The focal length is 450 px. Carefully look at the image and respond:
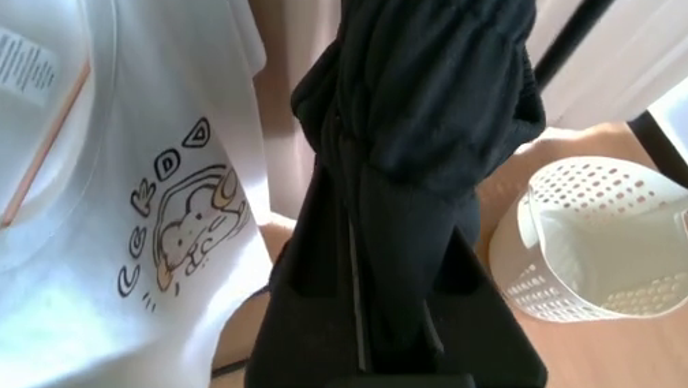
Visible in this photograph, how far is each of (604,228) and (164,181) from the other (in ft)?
4.13

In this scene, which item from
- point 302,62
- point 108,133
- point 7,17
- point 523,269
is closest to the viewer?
point 7,17

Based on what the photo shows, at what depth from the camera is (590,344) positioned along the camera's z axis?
1210 millimetres

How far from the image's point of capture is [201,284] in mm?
603

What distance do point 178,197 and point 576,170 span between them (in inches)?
40.91

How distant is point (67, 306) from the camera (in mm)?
296

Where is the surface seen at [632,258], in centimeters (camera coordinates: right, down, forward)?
(75.4, 16.9, 117.0)

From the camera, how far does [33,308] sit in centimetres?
25.8

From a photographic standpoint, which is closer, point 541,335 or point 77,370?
point 77,370

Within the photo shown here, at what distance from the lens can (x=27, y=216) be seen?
0.772ft

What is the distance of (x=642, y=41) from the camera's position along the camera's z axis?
1023mm

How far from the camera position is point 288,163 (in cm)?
89.4

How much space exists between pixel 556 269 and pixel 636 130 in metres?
0.66

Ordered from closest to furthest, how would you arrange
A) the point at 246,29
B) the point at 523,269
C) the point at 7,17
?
1. the point at 7,17
2. the point at 246,29
3. the point at 523,269

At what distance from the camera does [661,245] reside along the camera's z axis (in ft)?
3.60

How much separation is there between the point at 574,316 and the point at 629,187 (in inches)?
14.67

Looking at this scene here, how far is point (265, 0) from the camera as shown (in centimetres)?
49.0

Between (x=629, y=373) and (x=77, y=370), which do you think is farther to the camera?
(x=629, y=373)

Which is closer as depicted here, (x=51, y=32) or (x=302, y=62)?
(x=51, y=32)

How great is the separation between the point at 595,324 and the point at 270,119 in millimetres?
1072

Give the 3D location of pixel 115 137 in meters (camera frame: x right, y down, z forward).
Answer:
(-0.158, -0.040, 0.304)

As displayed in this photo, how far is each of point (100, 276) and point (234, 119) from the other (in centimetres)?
21.9

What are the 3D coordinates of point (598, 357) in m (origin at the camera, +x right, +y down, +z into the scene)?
(0.677, 0.434, 1.197)
